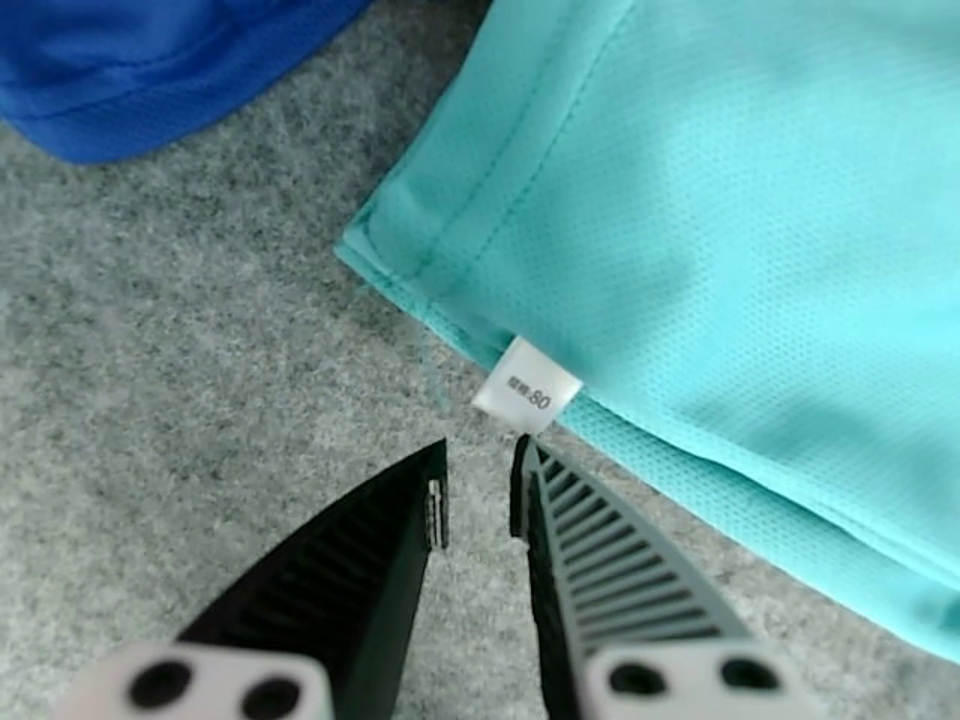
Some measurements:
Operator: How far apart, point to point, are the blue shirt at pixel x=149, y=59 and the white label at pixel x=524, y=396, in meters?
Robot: Around 0.088 meters.
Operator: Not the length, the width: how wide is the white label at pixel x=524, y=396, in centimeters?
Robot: The white label at pixel x=524, y=396: about 1.5 centimeters.
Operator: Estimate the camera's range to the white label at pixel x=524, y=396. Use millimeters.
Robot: 130 millimeters, roughly.
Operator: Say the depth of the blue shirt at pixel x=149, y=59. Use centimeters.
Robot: 11.6 centimeters from the camera.
